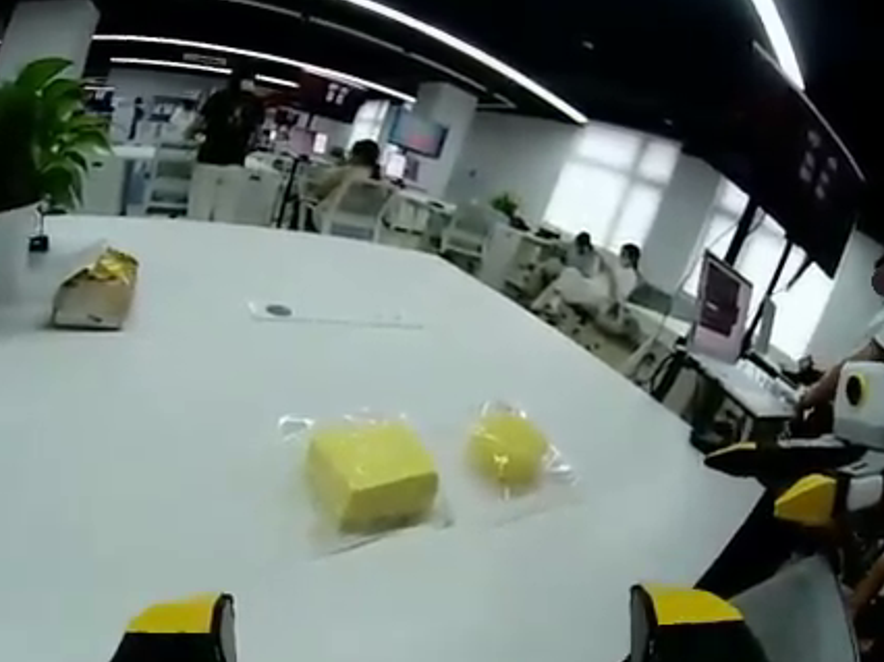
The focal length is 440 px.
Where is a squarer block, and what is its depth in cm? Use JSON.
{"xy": [370, 472], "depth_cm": 32.0}
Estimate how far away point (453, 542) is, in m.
0.339
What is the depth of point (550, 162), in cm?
537.6
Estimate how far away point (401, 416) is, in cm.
47.9
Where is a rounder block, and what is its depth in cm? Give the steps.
Pixel: (509, 447)
Opposite edges: (474, 432), (543, 466)
Size in pixels = √((543 − 474)² + (466 − 432)²) = 77 px
Physical size ≈ 7.9 cm
Depth = focal length × physical size / size in pixels = 440 × 7.9 / 77 = 45.1 cm
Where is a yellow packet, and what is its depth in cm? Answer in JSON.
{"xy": [98, 289], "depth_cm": 39.1}
